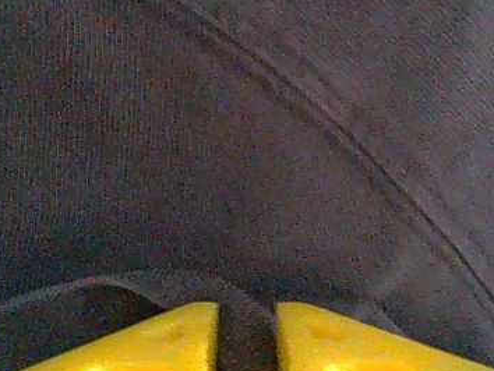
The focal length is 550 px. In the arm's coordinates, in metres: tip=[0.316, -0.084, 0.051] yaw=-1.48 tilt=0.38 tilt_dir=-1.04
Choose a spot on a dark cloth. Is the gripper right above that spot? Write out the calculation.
Dark cloth: pixel (223, 67)
Where the gripper would land: (247, 331)
Offset right in the image ≈ 0.002 m
Offset up in the image ≈ 0.042 m
Image right, in the arm's axes = (cos(yaw), sin(yaw)) = (cos(-1.48), sin(-1.48)) = (0.091, -0.996)
Image up, in the arm's axes = (-sin(yaw), cos(yaw)) = (0.996, 0.091)
Move = offset right × image right + offset up × image up = 0.002 × (0.091, -0.996) + 0.042 × (0.996, 0.091) = (0.042, 0.002) m
New position = tip + move = (0.316, -0.084) + (0.042, 0.002) = (0.358, -0.082) m
Length of the move = √(0.042² + 0.002²) = 0.042 m
Lined up (within 0.02 m)? 0.042 ≥ 0.02, so no
